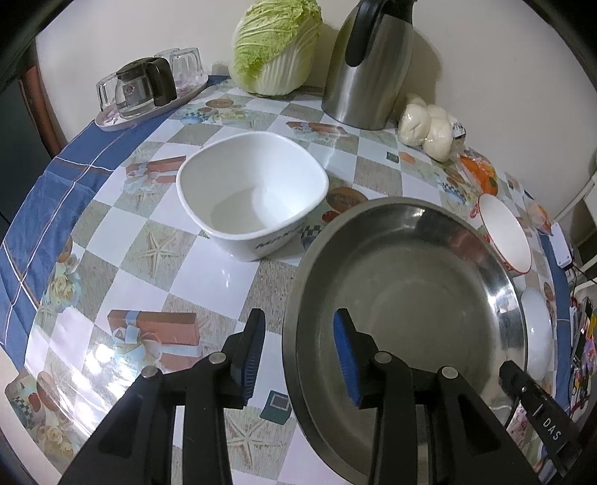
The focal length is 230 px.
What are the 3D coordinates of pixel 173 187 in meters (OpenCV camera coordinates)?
(-0.141, -0.078, 0.225)

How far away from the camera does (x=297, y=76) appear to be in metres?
0.305

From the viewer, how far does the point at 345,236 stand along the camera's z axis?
0.160m

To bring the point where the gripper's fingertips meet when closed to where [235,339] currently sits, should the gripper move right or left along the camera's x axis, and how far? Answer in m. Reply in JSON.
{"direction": "left", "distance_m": 0.026}

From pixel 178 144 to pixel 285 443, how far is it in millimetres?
358

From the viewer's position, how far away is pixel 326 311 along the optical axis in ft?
0.495

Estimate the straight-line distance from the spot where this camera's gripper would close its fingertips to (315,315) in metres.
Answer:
0.018

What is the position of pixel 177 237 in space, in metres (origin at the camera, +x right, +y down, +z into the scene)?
(-0.115, -0.018, 0.197)

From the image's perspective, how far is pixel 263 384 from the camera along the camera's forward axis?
15.0 centimetres

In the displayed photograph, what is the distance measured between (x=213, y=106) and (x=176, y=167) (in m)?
0.168

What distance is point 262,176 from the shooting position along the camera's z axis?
224mm

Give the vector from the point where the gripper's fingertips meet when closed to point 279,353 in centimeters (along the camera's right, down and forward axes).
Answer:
(-1.4, 3.9, 3.3)

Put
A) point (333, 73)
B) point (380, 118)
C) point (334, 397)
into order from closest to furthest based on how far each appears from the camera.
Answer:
point (334, 397), point (333, 73), point (380, 118)

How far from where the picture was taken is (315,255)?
0.140 metres

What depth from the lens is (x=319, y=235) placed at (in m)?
0.149

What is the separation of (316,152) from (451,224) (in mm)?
187

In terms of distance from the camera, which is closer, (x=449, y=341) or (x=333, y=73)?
(x=449, y=341)

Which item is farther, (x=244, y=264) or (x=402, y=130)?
(x=402, y=130)

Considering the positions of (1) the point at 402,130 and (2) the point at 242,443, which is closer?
(2) the point at 242,443

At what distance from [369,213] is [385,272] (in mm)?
50

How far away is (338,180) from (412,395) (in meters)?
0.239

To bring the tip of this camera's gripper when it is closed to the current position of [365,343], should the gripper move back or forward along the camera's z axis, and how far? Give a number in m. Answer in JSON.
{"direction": "back", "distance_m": 0.038}

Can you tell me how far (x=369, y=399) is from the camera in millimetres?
67

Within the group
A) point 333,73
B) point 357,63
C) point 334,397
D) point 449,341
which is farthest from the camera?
point 333,73

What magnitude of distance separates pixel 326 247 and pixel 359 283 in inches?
1.78

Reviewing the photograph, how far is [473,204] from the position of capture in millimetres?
286

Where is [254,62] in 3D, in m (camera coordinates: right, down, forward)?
(-0.069, -0.307, 0.262)
